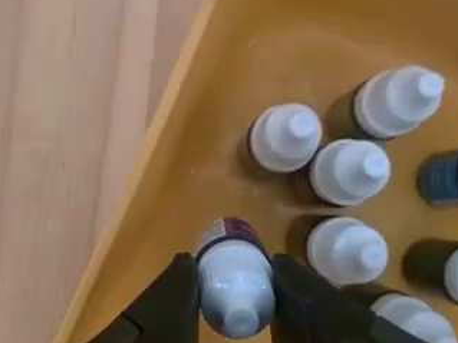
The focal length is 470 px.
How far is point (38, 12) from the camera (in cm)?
15.4
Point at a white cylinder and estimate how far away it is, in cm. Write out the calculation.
Position in the image: (349, 167)
Edge pixels: (310, 172), (389, 172)
Size in the image = 389 - 310 = 79 px
Physical size: about 1.9 cm
Depth = focal length * physical size / size in the image = 470 * 1.9 / 79 = 11.3 cm
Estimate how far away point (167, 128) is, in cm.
10.7
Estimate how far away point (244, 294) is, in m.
0.090
